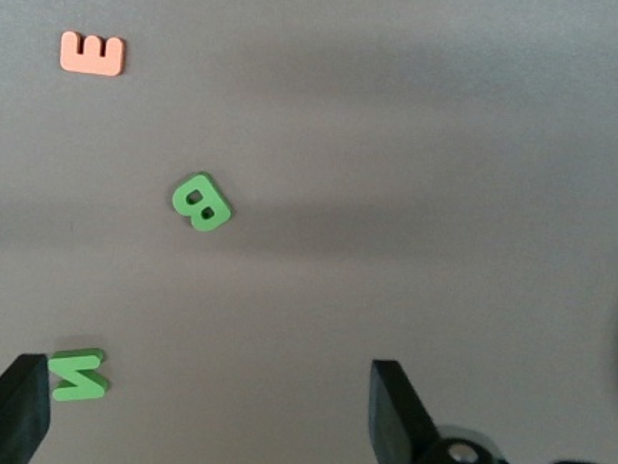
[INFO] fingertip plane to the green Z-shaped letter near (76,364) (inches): 7
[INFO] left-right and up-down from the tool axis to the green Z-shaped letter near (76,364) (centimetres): left: 9, down: 7
